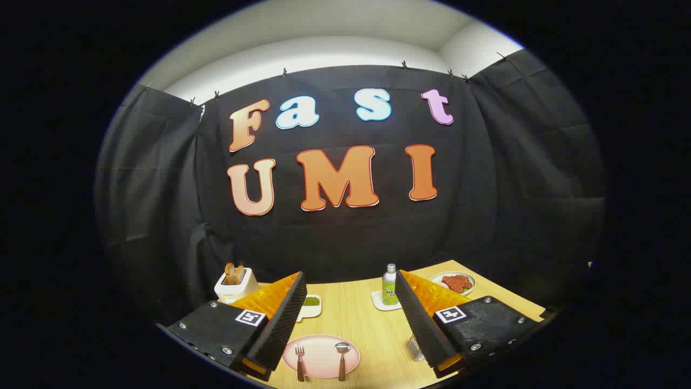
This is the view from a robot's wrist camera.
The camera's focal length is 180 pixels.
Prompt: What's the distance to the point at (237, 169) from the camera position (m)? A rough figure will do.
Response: 0.74

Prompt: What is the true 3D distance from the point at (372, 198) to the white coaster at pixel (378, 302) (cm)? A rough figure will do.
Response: 48

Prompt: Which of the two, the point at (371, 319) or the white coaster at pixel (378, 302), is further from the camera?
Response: white coaster at pixel (378, 302)

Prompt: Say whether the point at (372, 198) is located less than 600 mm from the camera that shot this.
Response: no

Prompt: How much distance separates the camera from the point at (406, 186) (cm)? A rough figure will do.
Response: 76

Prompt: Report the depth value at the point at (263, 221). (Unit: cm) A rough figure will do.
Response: 77

